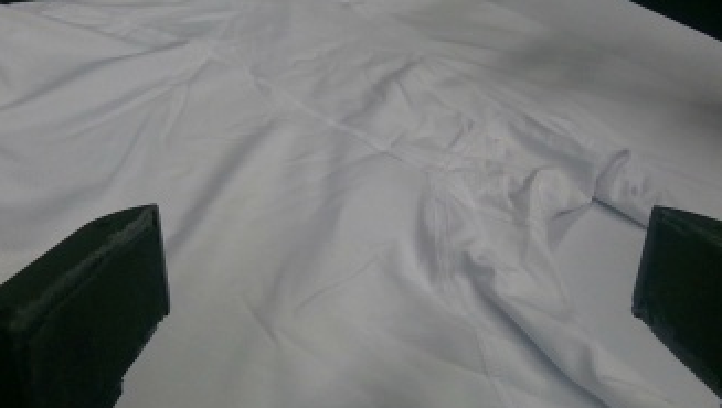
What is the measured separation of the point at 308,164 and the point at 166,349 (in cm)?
10.3

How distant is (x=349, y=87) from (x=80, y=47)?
0.467ft

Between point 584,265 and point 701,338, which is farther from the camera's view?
point 584,265

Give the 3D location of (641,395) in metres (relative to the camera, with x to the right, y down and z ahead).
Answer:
(0.095, 0.065, 0.163)

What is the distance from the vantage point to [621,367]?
6.72 inches

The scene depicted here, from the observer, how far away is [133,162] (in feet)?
0.656

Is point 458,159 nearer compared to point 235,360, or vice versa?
point 235,360

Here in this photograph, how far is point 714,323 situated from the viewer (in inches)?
2.90

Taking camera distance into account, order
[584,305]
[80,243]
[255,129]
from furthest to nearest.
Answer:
[255,129] > [584,305] > [80,243]

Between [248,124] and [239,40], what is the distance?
0.258 ft

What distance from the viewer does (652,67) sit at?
40.1 cm

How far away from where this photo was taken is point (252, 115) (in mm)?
237

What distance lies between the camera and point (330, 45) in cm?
30.1

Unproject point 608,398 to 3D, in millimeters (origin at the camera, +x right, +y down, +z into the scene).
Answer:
(84, 66, 165)

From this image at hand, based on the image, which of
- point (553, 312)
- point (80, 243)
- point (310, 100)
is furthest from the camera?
point (310, 100)

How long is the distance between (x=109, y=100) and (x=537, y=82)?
0.883 ft

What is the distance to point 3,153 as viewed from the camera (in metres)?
0.187

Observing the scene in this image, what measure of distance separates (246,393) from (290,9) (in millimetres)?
258

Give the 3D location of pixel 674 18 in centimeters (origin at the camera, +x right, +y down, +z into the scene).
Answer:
(34.3, -20.3, 51.6)

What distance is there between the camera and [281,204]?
0.663 feet

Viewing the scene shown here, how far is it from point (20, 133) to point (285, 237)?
4.70 inches

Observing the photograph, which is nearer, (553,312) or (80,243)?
(80,243)

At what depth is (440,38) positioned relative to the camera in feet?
1.131
